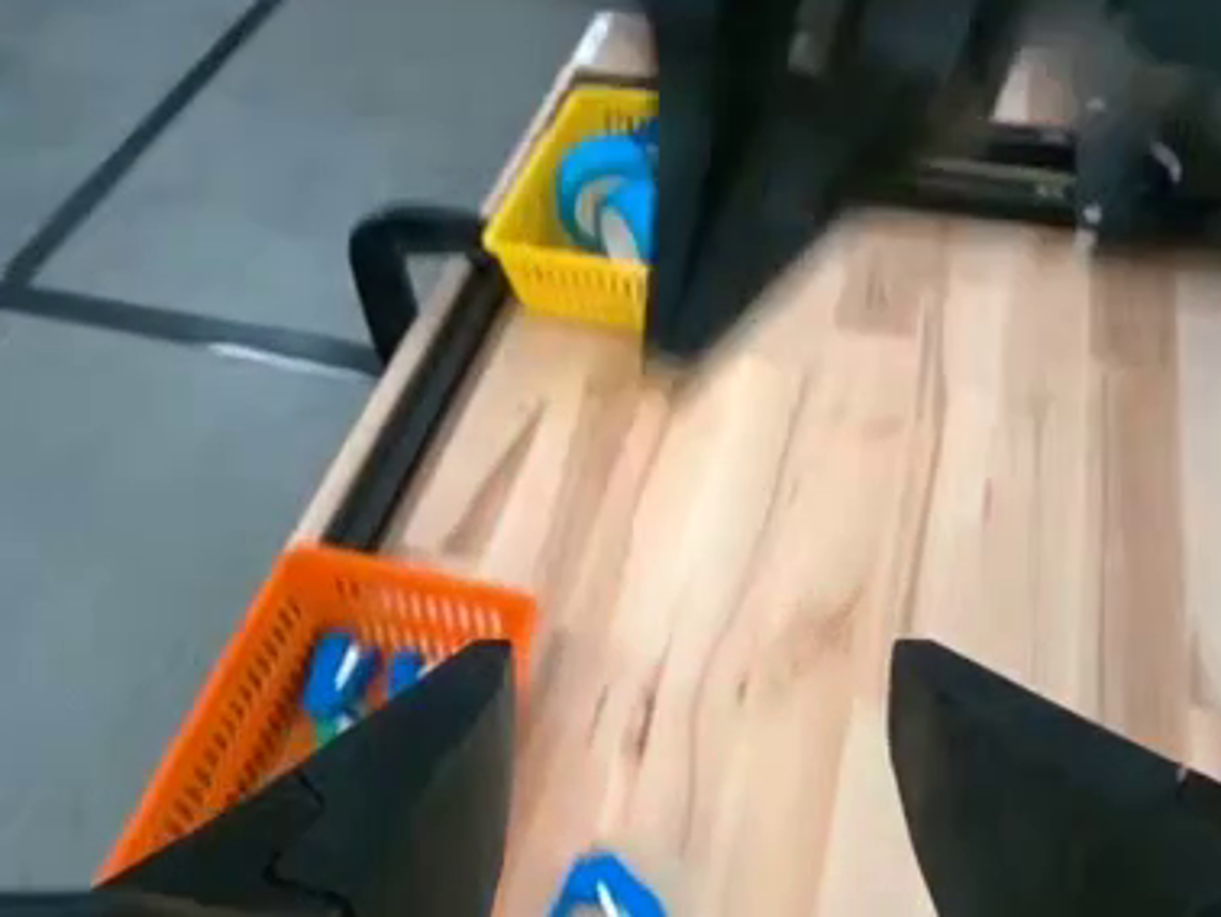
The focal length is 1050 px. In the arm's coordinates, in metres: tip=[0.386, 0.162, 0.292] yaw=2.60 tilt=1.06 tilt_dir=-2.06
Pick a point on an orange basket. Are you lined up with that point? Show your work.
Orange basket: at (418, 608)
Going straight down, the gripper lands: below the picture
Gap right in the picture ≈ -0.115 m
Gap up in the picture ≈ 0.190 m
Picture right, in the arm's axes = (cos(yaw), sin(yaw)) = (cos(2.60), sin(2.60)) = (-0.857, 0.516)
Picture up, in the arm's axes = (-sin(yaw), cos(yaw)) = (-0.516, -0.857)
Move = gap right × picture right + gap up × picture up = -0.115 × (-0.857, 0.516) + 0.190 × (-0.516, -0.857) = (0.001, -0.222) m
Target = tip + move = (0.386, 0.162) + (0.001, -0.222) = (0.387, -0.060) m
Length of the move = √(0.001² + (-0.222)²) = 0.222 m
Lined up (within 0.02 m)? 0.222 ≥ 0.02, so no
